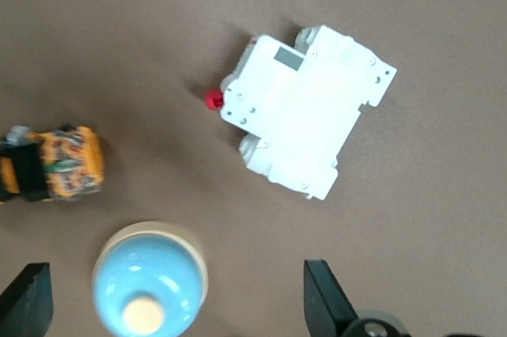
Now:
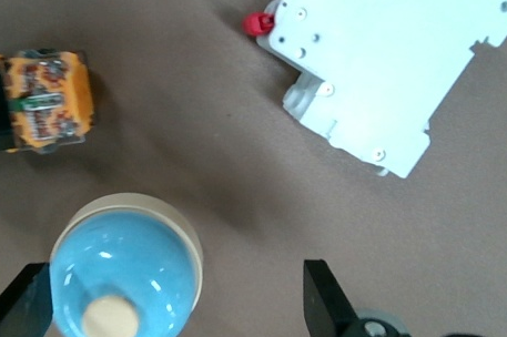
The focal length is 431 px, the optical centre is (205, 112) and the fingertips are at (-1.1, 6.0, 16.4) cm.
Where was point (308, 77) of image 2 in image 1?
[251, 134]
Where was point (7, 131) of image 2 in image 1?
[44, 187]
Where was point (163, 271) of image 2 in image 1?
[178, 276]
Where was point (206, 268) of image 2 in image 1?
[210, 272]
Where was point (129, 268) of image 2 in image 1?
[154, 276]
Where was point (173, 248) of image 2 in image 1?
[184, 259]
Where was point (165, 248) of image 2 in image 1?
[179, 260]
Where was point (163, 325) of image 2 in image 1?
[181, 316]
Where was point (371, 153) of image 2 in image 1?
[298, 184]
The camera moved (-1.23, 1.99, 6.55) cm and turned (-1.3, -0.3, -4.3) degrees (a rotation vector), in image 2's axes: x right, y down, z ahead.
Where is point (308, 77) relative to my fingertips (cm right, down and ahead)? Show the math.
Match in image 1: (251, 134)
Lens distortion: small
With the camera's turn undone = (251, 134) rotated by (1.3, 0.3, 4.3) degrees = (252, 128)
Shift in x = 252 − 308 = -56 px
Pixels from centre = 252 − 205 = 47 px
Depth = (focal length × move right − pixels from centre × move ahead) ÷ shift = (431 × (-1.23) − 47 × 6.55) ÷ (-56) = (-530.13 − 307.85) ÷ (-56) = -837.98 ÷ (-56) = 15.0 cm
Right of the camera = (x − centre x) × depth ÷ focal length = (308 − 205) × 15.0 ÷ 431 = 3.6 cm
Down from the camera = (y − centre y) × depth ÷ focal length = (77 − 112) × 15.0 ÷ 431 = -1.2 cm
Offset = (right, down, depth) − fingertips = (3.6, -1.2, 15.0) − (-1.1, 6.0, 16.4) = (4.7, -7.2, -1.4) cm
Between the fingers? no
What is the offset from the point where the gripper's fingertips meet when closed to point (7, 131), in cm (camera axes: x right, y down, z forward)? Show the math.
Match in image 1: (44, 187)
Lens distortion: small
With the camera's turn undone = (44, 187) rotated by (1.3, 0.3, 4.3) degrees = (42, 165)
Shift in x = 42 − 7 = 35 px
Pixels from centre = 42 − 205 = -163 px
Depth = (focal length × move right − pixels from centre × move ahead) ÷ shift = (431 × (-1.23) − (-163) × 6.55) ÷ 35 = (-530.13 − (-1067.65)) ÷ 35 = 537.52 ÷ 35 = 15.4 cm
Right of the camera = (x − centre x) × depth ÷ focal length = (7 − 205) × 15.4 ÷ 431 = -7.1 cm
Down from the camera = (y − centre y) × depth ÷ focal length = (131 − 112) × 15.4 ÷ 431 = 0.7 cm
Offset = (right, down, depth) − fingertips = (-7.1, 0.7, 15.4) − (-1.1, 6.0, 16.4) = (-6.0, -5.3, -1.0) cm
Between the fingers? no
